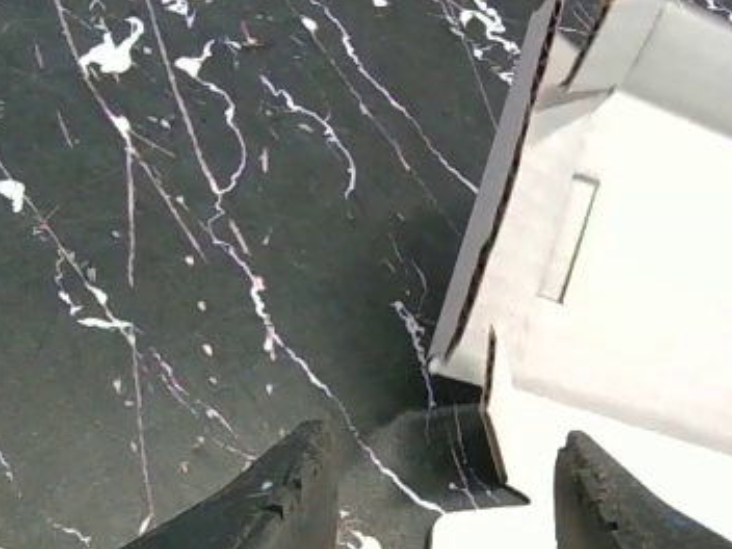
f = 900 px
How far off is the point at (477, 433) from whoever took this picture? Roughly is fine. Spell it out.
twenty centimetres

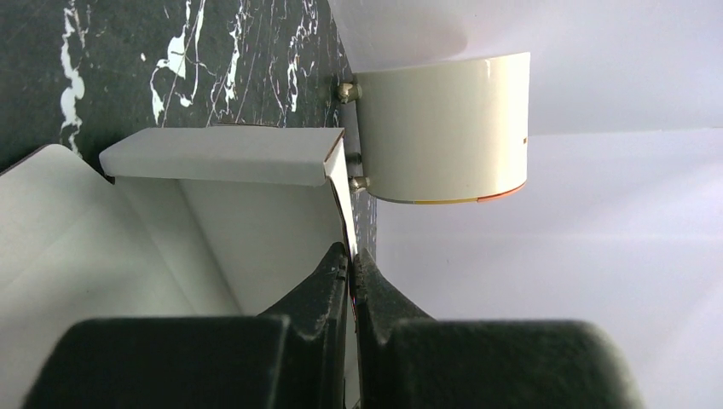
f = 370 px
How far off is the point at (471, 233) from whoever took this picture? Roughly is fine. Spell it out.
eighty-two centimetres

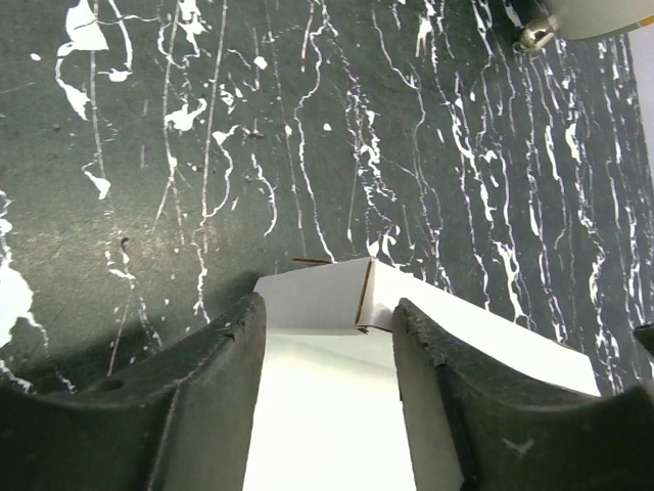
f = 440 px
How far off is the point at (54, 223) from whoever took this picture? Roughly is fine. Spell it out.
sixteen centimetres

